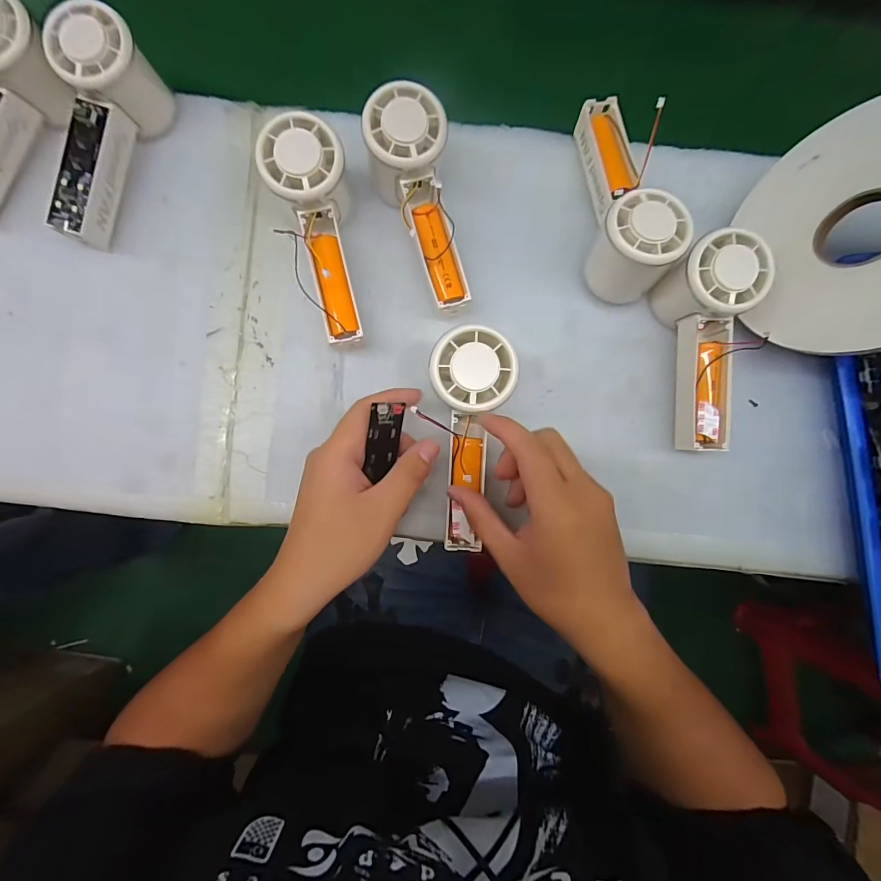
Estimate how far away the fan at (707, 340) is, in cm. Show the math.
Opposite edges: (734, 228), (675, 449)
Physical size: about 17.1 cm
Size in pixels = sqrt((734 - 675)^2 + (449 - 228)^2) = 229 px
Focal length: about 410 px
Depth = focal length * physical size / size in pixels = 410 * 17.1 / 229 = 30.6 cm
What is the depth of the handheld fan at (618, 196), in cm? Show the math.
Opposite edges: (612, 96), (626, 305)
Physical size: about 15.7 cm
Size in pixels = sqrt((626 - 612)^2 + (305 - 96)^2) = 209 px
Depth = focal length * physical size / size in pixels = 410 * 15.7 / 209 = 30.8 cm
